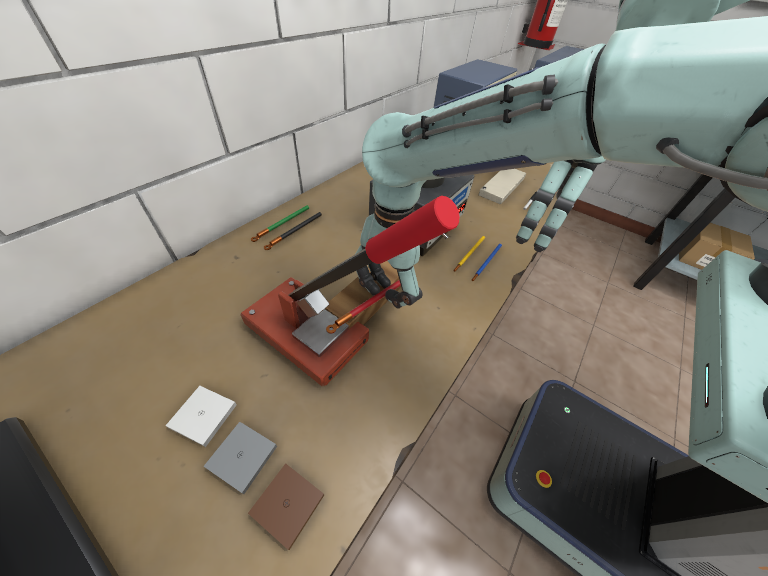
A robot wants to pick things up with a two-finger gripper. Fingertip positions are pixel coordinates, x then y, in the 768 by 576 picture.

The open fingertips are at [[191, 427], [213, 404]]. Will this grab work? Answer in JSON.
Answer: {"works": false, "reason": "too_narrow"}

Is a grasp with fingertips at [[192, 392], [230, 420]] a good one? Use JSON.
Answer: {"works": true}

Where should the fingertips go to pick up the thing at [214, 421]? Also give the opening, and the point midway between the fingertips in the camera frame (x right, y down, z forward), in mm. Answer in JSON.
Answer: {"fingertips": [[179, 441], [223, 392]], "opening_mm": 89, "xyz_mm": [-296, 209, 514]}

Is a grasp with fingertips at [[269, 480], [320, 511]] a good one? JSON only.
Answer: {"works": true}

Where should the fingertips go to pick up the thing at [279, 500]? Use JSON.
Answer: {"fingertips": [[264, 484], [312, 525]]}

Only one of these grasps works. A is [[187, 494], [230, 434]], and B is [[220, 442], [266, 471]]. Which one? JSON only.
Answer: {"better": "B", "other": "finger_hits_object"}

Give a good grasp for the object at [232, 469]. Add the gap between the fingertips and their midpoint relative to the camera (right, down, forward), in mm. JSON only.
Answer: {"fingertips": [[220, 485], [260, 430]], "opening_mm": 85, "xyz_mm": [-216, 256, 479]}

